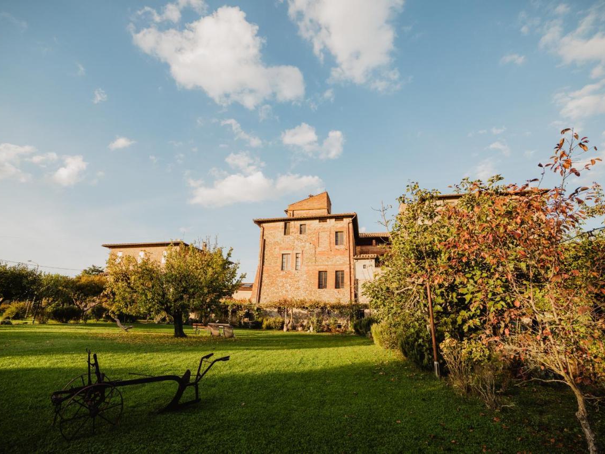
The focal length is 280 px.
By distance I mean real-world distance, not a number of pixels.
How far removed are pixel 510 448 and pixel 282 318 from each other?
2150cm

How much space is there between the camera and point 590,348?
3917 mm

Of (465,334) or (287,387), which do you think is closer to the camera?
(287,387)

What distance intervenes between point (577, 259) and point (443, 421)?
14.1 feet

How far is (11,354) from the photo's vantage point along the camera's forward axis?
29.1ft

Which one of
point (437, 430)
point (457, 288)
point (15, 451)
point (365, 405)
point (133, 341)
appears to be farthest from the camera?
point (133, 341)

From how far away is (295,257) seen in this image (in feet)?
91.5

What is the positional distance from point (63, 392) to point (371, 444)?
185 inches

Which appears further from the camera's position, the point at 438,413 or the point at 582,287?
the point at 438,413

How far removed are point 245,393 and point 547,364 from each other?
18.6 feet

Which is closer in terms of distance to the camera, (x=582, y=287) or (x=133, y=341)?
(x=582, y=287)

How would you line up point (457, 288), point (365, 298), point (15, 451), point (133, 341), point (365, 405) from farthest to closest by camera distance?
point (365, 298), point (133, 341), point (457, 288), point (365, 405), point (15, 451)

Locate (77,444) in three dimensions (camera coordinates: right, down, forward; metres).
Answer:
(-3.30, 3.19, 4.00)

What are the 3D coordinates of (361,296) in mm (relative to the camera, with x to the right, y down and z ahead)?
(5006, 6050, 24749)

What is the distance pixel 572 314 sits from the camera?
162 inches

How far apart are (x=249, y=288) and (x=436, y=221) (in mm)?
30073

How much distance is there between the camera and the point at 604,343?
3749 mm

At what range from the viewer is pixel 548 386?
7986 mm

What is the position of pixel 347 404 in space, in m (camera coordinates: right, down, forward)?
(0.95, 3.79, 6.08)

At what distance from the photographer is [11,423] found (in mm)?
4401

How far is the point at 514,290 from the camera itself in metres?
4.51

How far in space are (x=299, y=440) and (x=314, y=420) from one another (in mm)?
823

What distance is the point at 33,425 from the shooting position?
442 cm
